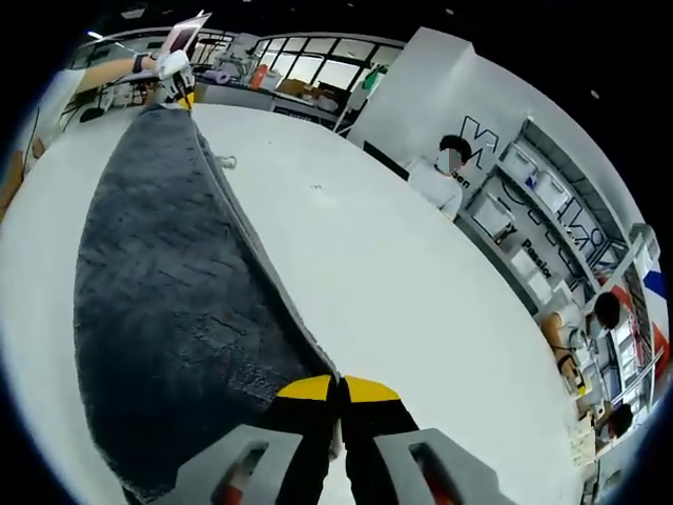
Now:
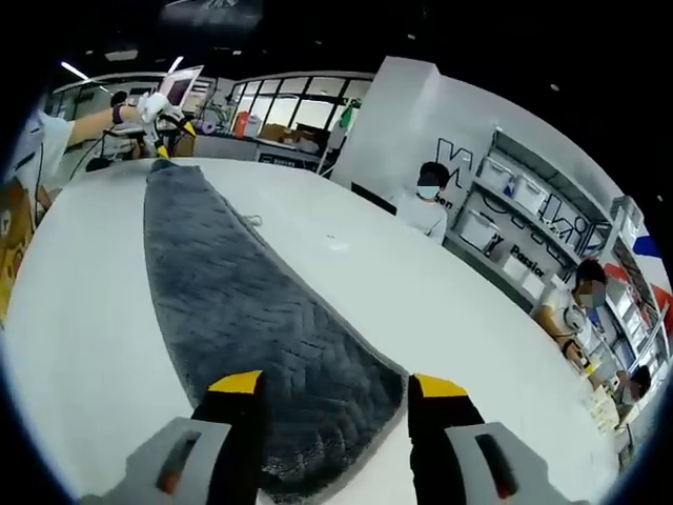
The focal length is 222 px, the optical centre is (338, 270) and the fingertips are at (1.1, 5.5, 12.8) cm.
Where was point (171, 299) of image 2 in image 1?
[90, 249]
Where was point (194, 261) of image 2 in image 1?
[131, 204]
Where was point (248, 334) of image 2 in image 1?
[150, 298]
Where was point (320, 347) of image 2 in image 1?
[239, 331]
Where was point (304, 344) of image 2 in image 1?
[216, 323]
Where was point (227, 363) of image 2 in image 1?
[111, 336]
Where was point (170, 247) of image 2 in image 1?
[115, 189]
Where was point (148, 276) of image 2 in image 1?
[85, 222]
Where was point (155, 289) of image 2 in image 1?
[83, 238]
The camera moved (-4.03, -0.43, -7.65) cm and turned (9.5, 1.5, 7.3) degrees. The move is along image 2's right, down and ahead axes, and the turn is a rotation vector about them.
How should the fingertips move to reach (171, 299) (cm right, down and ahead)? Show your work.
Match in image 1: (90, 249)
Lens distortion: too large to triangulate
Estimated depth ≈ 15.9 cm
Right of the camera ≈ -15.2 cm
Down from the camera ≈ 2.6 cm
Offset = (right, down, depth) - fingertips = (-15.2, 2.6, 15.9) - (1.1, 5.5, 12.8) = (-16.3, -2.9, 3.1) cm
Between the fingers? no
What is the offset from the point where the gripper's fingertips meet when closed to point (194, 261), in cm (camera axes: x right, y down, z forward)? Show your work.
Match in image 1: (131, 204)
Lens distortion: too large to triangulate
Estimated depth ≈ 21.2 cm
Right of the camera ≈ -16.3 cm
Down from the camera ≈ -1.0 cm
Offset = (right, down, depth) - fingertips = (-16.3, -1.0, 21.2) - (1.1, 5.5, 12.8) = (-17.4, -6.5, 8.4) cm
Between the fingers? no
